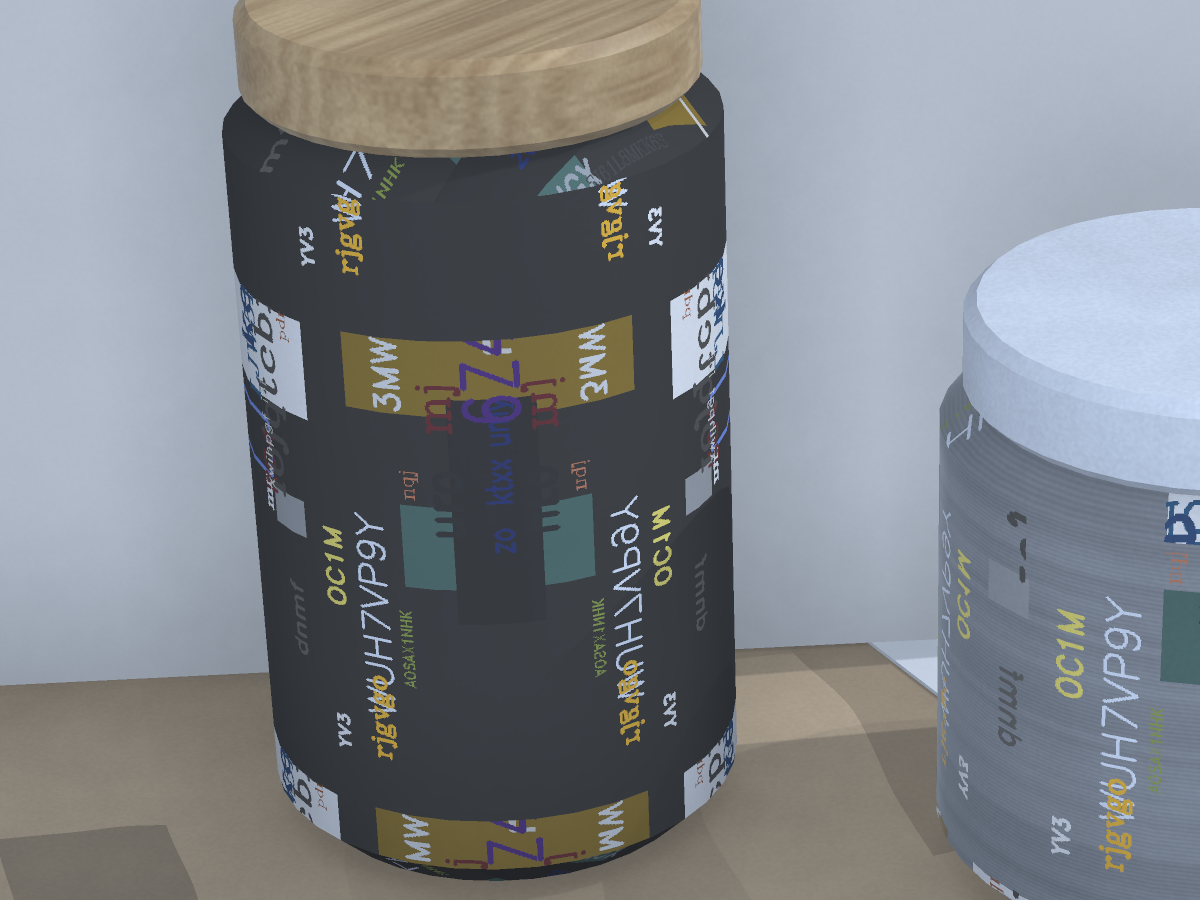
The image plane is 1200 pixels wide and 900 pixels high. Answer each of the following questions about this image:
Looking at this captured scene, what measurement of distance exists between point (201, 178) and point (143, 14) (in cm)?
3.0

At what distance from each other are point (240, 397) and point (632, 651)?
98mm

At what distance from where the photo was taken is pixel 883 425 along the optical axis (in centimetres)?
59.3

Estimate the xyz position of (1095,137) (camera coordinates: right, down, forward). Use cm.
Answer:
(8.4, -5.3, 57.2)

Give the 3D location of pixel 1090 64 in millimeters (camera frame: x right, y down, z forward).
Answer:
(82, -65, 567)

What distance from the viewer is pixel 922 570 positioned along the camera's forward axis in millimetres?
606

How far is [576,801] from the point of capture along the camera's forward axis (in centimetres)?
53.4

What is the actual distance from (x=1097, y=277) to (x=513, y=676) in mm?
109

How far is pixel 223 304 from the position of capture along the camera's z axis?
579 mm

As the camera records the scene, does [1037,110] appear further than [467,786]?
Yes

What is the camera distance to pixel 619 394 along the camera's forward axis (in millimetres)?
509

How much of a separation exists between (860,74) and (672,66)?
7.2 centimetres

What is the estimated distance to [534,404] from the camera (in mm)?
504

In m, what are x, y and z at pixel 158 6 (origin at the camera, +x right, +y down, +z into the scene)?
(-0.073, -0.073, 0.556)

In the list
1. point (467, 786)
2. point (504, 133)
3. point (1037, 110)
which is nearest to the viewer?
point (504, 133)

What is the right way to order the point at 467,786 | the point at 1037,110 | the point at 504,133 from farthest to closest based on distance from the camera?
1. the point at 1037,110
2. the point at 467,786
3. the point at 504,133

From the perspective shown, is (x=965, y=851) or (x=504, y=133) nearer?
(x=504, y=133)

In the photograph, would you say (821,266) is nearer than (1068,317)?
No

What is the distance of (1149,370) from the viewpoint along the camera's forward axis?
486mm

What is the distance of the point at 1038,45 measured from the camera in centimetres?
56.5

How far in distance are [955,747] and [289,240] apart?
0.131 meters

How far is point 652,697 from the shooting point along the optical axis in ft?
1.752

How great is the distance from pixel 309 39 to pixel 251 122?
2.2 cm
